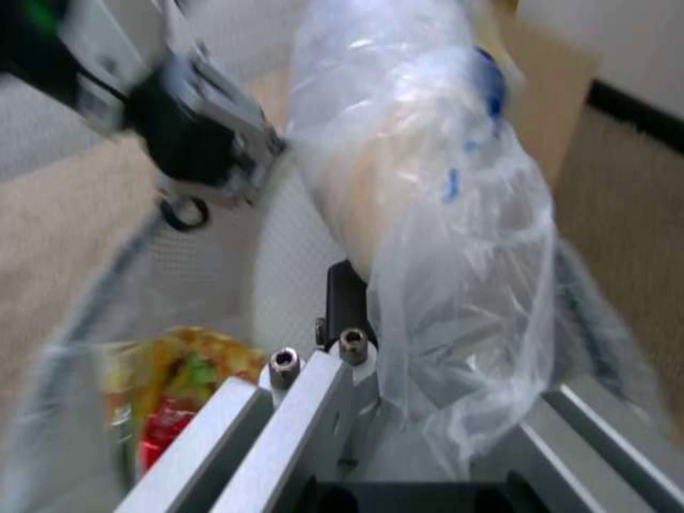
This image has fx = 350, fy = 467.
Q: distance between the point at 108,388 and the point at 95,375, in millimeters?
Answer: about 7 millimeters
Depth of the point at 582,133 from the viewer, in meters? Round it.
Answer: about 0.81 meters
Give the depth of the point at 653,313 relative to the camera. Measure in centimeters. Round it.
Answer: about 56 centimeters
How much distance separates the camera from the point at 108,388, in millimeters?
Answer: about 155 millimeters
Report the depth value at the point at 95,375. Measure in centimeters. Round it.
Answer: about 15 centimeters
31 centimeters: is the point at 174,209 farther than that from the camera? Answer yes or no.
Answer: no
